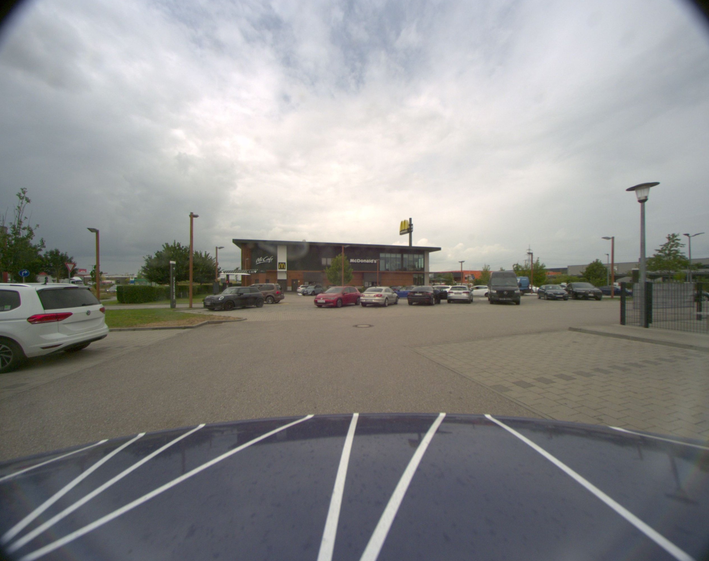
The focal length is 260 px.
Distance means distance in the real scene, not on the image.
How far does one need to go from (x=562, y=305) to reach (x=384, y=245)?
35.8 m

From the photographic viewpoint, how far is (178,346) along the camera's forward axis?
7.13 m

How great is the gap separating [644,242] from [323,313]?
42.1 ft

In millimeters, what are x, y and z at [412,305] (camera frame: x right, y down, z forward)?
(4269, 1850, 18743)

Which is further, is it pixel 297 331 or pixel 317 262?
pixel 317 262

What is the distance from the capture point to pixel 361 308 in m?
16.7

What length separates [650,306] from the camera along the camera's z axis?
25.5ft

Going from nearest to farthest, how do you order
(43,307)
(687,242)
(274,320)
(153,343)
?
(43,307)
(153,343)
(274,320)
(687,242)

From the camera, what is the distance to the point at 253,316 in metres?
13.3

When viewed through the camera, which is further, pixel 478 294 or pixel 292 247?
pixel 292 247

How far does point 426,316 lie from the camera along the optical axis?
41.0ft

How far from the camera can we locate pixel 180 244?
1206 inches

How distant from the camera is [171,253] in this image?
94.7 ft

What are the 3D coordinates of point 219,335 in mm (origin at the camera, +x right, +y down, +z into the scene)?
(-4481, 1817, 8506)

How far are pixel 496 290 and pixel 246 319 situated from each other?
55.6 ft

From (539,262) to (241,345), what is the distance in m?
42.1

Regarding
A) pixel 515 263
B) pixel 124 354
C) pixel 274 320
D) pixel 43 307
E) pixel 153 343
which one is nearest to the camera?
pixel 43 307

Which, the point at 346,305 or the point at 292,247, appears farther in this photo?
the point at 292,247

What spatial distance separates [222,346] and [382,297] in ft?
37.4

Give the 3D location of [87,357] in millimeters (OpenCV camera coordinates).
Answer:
(-6445, 1844, 6206)

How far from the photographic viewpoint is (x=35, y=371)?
5.24m

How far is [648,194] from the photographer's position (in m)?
7.16

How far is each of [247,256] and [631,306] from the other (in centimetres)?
4780
